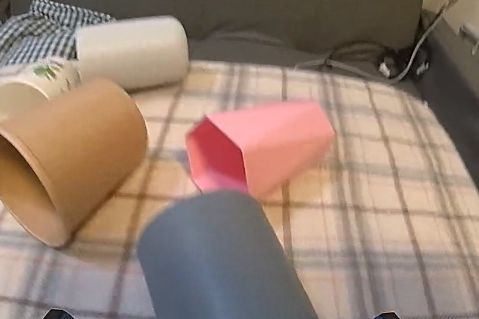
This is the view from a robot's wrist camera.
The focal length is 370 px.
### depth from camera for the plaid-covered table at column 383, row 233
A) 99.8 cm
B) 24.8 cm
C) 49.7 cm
B

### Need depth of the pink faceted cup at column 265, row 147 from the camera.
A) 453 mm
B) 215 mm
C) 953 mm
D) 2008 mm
B

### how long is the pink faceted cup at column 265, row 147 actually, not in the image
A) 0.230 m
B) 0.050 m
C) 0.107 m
C

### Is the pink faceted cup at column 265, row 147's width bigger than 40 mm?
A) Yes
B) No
A

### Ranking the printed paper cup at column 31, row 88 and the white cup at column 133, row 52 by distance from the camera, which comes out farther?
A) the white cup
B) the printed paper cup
A

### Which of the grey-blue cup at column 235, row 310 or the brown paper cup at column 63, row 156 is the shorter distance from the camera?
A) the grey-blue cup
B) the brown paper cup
A

